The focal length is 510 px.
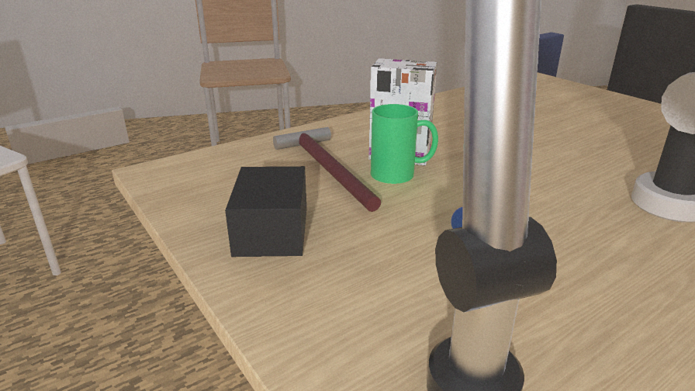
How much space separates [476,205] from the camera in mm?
373

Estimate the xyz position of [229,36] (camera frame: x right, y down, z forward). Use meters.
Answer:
(-0.633, -0.853, 2.740)

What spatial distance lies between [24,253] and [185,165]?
147.5cm

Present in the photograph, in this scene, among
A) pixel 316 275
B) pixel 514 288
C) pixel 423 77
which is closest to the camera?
pixel 514 288

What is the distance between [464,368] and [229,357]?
121.7 centimetres

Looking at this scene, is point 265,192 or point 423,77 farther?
point 423,77

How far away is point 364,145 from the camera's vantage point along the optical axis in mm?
991

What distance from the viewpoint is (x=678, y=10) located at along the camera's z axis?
191.1 cm

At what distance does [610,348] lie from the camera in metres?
0.522

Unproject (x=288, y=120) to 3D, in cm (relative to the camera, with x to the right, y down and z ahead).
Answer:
(-30.4, -38.3, 262.0)

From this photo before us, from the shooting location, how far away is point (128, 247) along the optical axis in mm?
2026

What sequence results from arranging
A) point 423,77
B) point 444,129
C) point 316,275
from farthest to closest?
point 444,129 > point 423,77 > point 316,275

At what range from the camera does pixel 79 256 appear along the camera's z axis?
1.970 meters

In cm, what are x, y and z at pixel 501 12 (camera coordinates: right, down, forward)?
(9.7, -11.6, 32.4)

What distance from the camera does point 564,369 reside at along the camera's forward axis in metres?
0.498

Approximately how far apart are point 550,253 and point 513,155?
8.6 cm

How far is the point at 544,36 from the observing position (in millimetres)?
2194

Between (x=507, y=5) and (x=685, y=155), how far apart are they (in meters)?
0.546

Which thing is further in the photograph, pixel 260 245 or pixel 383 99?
pixel 383 99

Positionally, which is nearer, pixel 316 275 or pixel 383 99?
pixel 316 275

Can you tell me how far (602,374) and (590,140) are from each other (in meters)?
0.640

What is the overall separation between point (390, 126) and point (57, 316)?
1.430m

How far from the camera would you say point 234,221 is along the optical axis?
63.7 cm
